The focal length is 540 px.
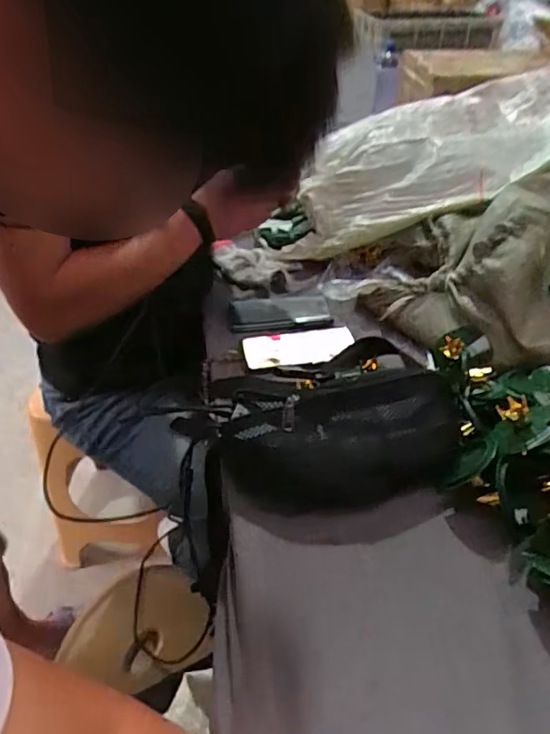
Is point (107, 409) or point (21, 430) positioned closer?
point (107, 409)

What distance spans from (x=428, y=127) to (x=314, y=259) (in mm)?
413

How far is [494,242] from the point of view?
28.16 inches

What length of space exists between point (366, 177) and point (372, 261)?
15.2 centimetres

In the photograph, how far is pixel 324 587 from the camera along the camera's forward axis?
1.638 ft

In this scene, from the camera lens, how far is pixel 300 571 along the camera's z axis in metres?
0.511

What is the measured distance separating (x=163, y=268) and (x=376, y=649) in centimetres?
49.7

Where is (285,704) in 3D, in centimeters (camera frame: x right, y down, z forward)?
(0.9, 27.5, 44.0)

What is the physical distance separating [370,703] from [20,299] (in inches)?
22.00

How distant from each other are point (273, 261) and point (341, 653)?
67.3cm

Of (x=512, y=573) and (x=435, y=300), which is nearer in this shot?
(x=512, y=573)

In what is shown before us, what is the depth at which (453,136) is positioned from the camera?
106.5cm

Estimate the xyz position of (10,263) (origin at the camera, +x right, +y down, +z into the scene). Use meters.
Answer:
(-0.299, -0.117, 0.610)

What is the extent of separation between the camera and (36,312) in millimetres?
656

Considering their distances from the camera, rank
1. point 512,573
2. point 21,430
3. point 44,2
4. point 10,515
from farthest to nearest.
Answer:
1. point 21,430
2. point 10,515
3. point 512,573
4. point 44,2

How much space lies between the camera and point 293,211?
43.12 inches

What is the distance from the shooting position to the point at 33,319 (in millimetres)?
665

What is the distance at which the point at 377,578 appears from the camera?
50.4 cm

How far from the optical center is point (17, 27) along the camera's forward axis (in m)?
0.246

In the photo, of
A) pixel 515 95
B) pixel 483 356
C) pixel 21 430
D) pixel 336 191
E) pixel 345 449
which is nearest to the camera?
pixel 345 449

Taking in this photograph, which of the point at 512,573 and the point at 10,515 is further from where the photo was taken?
the point at 10,515

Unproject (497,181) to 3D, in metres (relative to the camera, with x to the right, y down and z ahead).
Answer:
(0.396, -0.331, 0.963)

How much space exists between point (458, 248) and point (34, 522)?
122.4 centimetres
